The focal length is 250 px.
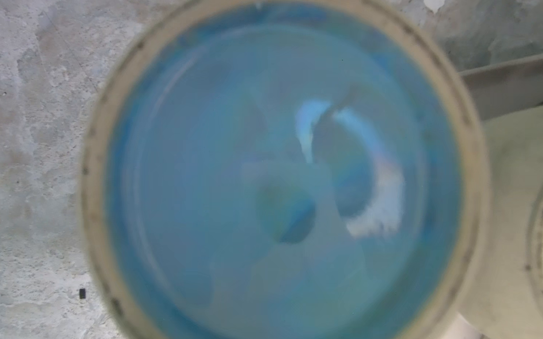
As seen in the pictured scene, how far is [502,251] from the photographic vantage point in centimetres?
6.9

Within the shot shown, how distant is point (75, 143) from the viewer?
0.17 meters

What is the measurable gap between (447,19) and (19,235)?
0.32 meters

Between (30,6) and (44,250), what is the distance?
0.16 meters

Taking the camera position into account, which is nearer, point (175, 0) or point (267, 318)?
point (267, 318)

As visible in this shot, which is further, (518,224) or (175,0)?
(175,0)

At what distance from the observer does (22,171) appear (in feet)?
0.57

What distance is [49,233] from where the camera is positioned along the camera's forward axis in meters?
0.17

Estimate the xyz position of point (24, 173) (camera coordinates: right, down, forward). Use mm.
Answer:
(-171, 3, 173)

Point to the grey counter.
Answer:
(4, 154)

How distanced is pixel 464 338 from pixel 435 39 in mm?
184

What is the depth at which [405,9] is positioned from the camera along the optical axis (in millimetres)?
168

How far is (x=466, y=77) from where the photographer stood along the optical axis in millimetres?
157

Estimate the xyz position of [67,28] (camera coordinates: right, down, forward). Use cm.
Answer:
(-14.0, -9.0, 17.8)

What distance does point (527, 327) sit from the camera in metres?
0.07

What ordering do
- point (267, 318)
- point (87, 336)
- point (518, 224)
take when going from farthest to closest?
point (87, 336)
point (518, 224)
point (267, 318)

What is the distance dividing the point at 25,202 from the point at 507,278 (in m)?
0.26

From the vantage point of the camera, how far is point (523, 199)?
2.64 inches
